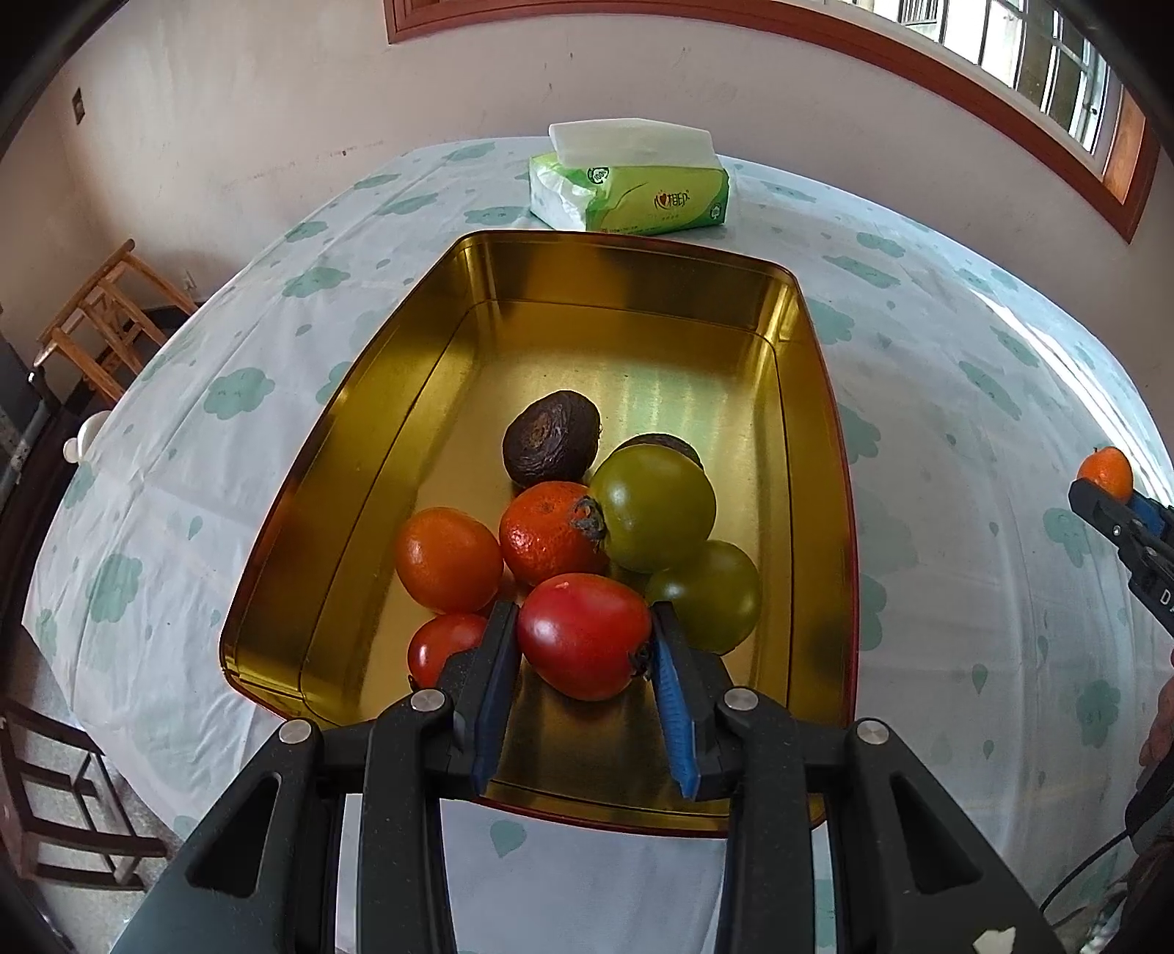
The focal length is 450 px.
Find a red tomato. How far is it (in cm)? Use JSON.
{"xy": [580, 624], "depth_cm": 10.0}
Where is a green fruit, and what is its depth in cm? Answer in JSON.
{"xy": [715, 591], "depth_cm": 12.2}
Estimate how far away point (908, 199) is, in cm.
50.5
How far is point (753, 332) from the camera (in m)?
0.228
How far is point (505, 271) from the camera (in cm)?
22.5
